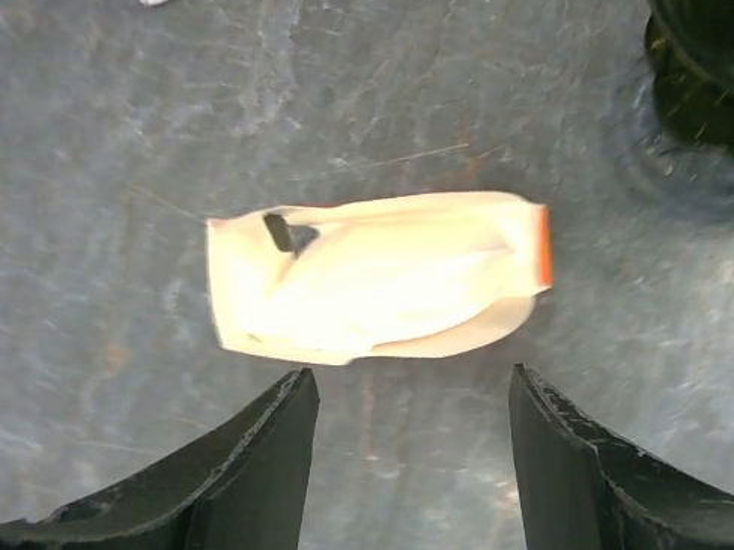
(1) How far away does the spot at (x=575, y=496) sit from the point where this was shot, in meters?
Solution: Approximately 0.084 meters.
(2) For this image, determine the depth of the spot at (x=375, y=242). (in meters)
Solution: It's 0.304 meters away.
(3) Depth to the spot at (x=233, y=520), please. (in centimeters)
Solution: It's 8.0 centimeters away.
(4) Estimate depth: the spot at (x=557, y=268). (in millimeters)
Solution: Looks like 357 millimeters.
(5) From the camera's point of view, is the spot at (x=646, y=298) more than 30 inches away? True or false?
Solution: false
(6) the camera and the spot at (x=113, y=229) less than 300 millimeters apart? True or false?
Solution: false
